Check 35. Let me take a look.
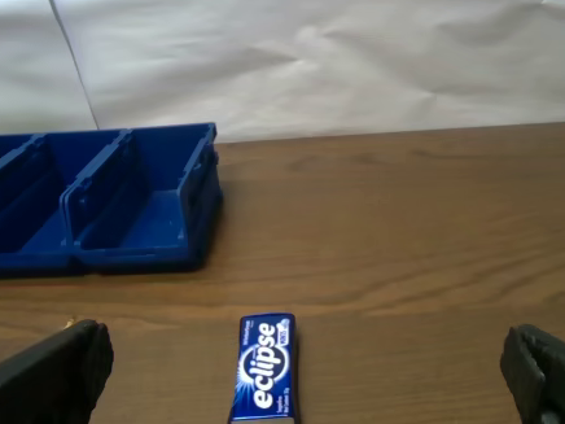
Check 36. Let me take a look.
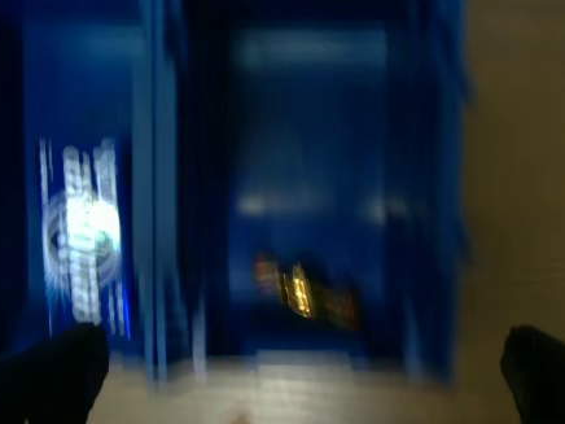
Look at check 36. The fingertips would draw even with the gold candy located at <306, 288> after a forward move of 9.5 cm.
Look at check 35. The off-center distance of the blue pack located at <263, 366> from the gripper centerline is 3.0 cm to the left.
